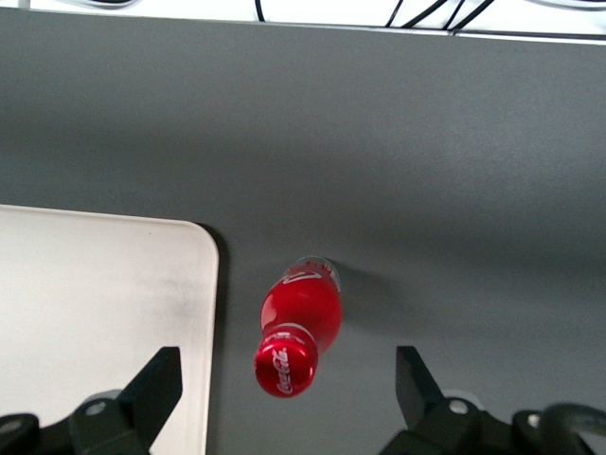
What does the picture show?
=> A red Coca-Cola bottle stands on a grey surface beside a pale tray, with black gripper fingers at the bottom edge.
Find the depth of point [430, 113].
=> Estimated at 32.6 cm.
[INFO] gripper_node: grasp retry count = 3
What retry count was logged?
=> 3 retries
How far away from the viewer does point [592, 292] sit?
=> Depth: 32.5 cm.
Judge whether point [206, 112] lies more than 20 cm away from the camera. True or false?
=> True.
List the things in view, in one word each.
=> bottle, tray, gripper, cables
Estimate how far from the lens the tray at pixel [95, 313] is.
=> Roughly 35.2 cm.
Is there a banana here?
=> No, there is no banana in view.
